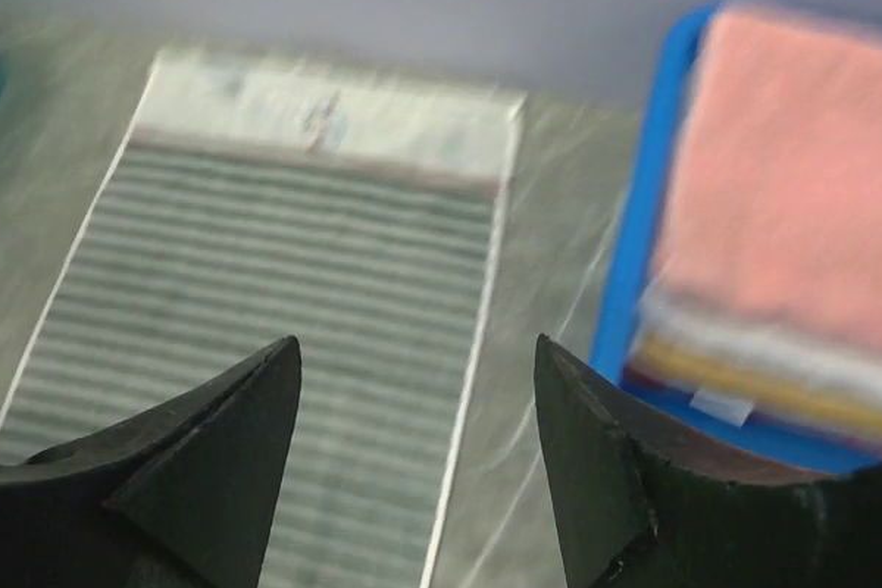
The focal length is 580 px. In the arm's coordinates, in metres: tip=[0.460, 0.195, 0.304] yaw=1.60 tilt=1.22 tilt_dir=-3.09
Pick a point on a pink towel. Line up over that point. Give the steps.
Pink towel: at (778, 222)
Spot straight below the gripper: (456, 443)
Gap right in the picture ~ 0.199 m
Gap up in the picture ~ 0.118 m
Picture right, in the arm's axes = (cos(yaw), sin(yaw)) = (cos(1.60), sin(1.60)) = (-0.029, 1.000)
Picture up, in the arm's axes = (-sin(yaw), cos(yaw)) = (-1.000, -0.029)
Move = gap right * picture right + gap up * picture up = 0.199 * (-0.029, 1.000) + 0.118 * (-1.000, -0.029) = (-0.124, 0.196) m
New position = tip + move = (0.460, 0.195) + (-0.124, 0.196) = (0.336, 0.391) m
Distance to move = sqrt((-0.124)**2 + 0.196**2) = 0.232 m
Lined up already (within 0.02 m)? 0.232 >= 0.02, so no
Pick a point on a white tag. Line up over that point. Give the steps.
White tag: at (732, 409)
Spot straight below the gripper: (456, 443)
Gap right in the picture ~ 0.182 m
Gap up in the picture ~ 0.017 m
Picture right, in the arm's axes = (cos(yaw), sin(yaw)) = (cos(1.60), sin(1.60)) = (-0.029, 1.000)
Picture up, in the arm's axes = (-sin(yaw), cos(yaw)) = (-1.000, -0.029)
Move = gap right * picture right + gap up * picture up = 0.182 * (-0.029, 1.000) + 0.017 * (-1.000, -0.029) = (-0.022, 0.182) m
New position = tip + move = (0.460, 0.195) + (-0.022, 0.182) = (0.438, 0.377) m
Distance to move = sqrt((-0.022)**2 + 0.182**2) = 0.183 m
Lined up already (within 0.02 m)? 0.183 >= 0.02, so no
